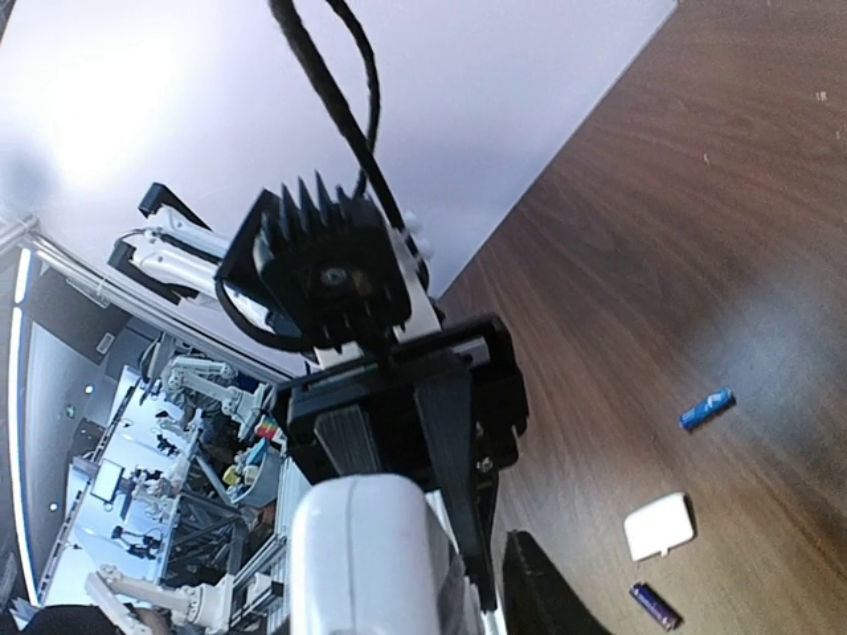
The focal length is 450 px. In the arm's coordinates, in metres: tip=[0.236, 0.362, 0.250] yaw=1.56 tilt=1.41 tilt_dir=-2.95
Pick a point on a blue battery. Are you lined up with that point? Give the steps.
Blue battery: at (719, 400)
Going straight down, the gripper lands at: (747, 598)
Offset right in the picture ≈ 0.036 m, after correcting for the viewing angle (in raw pixels, the point is left of the landing spot)
Offset up in the picture ≈ 0.131 m
Picture right, in the arm's axes = (cos(yaw), sin(yaw)) = (cos(1.56), sin(1.56)) = (0.011, 1.000)
Picture up, in the arm's axes = (-sin(yaw), cos(yaw)) = (-1.000, 0.011)
Move = offset right × picture right + offset up × picture up = 0.036 × (0.011, 1.000) + 0.131 × (-1.000, 0.011) = (-0.131, 0.037) m
New position = tip + move = (0.236, 0.362) + (-0.131, 0.037) = (0.105, 0.399) m
Length of the move = √((-0.131)² + 0.037²) = 0.136 m
Lined up (within 0.02 m)? 0.136 ≥ 0.02, so no
